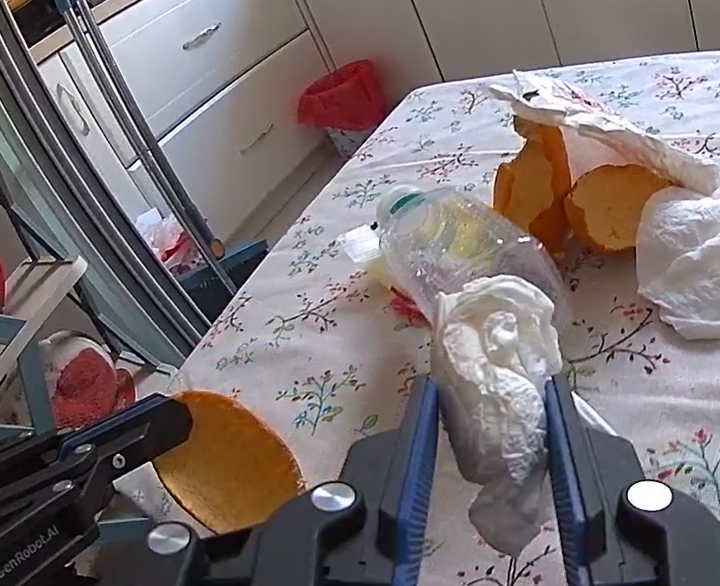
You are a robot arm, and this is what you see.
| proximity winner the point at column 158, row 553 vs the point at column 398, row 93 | The point at column 158, row 553 |
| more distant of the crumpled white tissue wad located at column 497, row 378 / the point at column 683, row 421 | The point at column 683, row 421 |
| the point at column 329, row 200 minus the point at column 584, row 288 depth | 8.2 inches |
